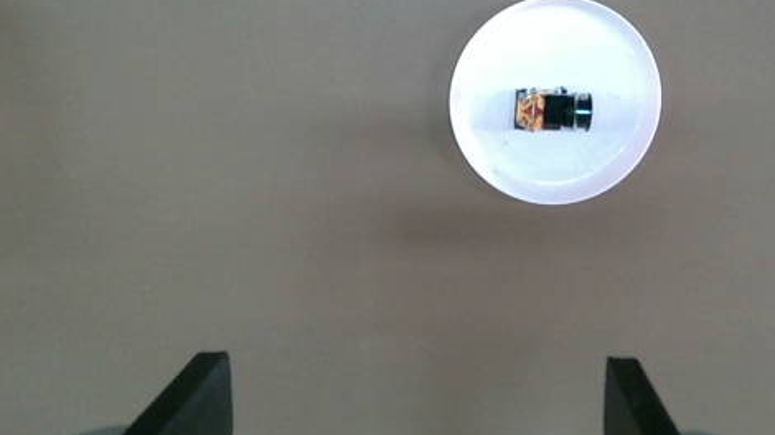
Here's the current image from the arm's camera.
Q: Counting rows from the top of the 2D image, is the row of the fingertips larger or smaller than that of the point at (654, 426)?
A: smaller
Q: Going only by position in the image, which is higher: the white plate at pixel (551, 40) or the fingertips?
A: the white plate at pixel (551, 40)
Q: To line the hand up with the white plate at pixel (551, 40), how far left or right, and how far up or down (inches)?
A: 3.6 inches to the right, 4.0 inches up
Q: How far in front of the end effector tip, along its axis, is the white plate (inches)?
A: 16.4 inches
